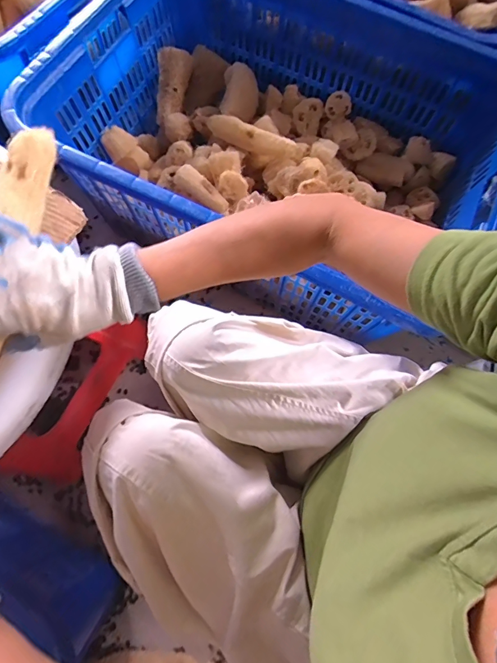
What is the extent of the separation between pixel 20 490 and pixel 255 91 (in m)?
0.994

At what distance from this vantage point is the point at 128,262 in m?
0.351

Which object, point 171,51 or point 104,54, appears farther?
point 171,51

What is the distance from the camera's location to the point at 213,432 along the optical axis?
0.485 metres

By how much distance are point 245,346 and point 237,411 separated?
73mm

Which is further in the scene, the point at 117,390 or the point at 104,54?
the point at 117,390

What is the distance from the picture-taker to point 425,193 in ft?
2.705

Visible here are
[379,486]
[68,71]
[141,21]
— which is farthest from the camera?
[141,21]

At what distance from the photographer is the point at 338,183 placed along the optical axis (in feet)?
2.621

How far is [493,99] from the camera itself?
27.99 inches

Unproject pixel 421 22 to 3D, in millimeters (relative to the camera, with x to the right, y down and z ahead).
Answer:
(333, -595, 704)

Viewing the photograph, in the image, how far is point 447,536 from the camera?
0.243 m

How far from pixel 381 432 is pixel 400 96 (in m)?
0.805

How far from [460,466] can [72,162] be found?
0.637 meters

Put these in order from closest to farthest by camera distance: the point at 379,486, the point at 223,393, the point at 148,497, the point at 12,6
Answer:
the point at 379,486 → the point at 148,497 → the point at 223,393 → the point at 12,6

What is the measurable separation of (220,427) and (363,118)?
0.808 m

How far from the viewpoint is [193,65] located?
873mm

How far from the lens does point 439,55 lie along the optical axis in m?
0.704

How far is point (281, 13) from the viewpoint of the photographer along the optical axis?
2.662 ft

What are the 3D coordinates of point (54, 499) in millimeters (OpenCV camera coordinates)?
(-398, 343, 862)

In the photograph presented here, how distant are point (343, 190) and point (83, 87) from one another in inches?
21.56

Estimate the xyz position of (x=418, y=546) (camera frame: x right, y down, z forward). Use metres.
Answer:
(0.108, 0.135, 0.259)

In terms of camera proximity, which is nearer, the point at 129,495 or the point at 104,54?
the point at 129,495
